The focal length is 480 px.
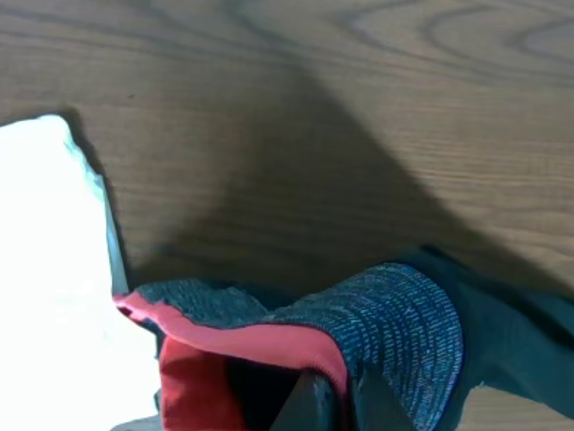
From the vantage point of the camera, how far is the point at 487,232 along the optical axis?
1.502ft

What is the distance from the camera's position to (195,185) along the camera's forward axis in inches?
17.10

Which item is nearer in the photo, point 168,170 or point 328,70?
point 168,170

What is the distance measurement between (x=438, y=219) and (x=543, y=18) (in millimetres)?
284

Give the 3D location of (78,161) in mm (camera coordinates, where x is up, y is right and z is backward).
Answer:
(42, -160, -393)

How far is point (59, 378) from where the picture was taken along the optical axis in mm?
336

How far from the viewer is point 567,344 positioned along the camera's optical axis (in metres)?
0.428

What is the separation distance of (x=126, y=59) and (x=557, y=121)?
1.458ft

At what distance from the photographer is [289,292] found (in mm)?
423

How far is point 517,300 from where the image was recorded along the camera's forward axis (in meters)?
0.436

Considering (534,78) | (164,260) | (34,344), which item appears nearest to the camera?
(34,344)

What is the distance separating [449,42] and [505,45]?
6.9 cm

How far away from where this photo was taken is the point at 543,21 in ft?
1.709

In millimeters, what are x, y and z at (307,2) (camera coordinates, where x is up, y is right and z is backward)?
(217, 22, -487)

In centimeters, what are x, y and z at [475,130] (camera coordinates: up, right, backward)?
(8.9, 19.7, -48.0)

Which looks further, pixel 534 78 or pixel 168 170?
pixel 534 78

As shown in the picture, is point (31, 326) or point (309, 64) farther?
point (309, 64)

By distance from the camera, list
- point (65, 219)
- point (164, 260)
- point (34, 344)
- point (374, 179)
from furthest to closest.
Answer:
point (374, 179) > point (164, 260) > point (65, 219) > point (34, 344)

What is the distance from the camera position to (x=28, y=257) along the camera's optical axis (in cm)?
35.4

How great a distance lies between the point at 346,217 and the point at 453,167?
12.6 centimetres

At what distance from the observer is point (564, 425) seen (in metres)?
0.425

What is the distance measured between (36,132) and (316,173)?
0.229 meters

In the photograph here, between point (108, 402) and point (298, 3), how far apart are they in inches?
15.56
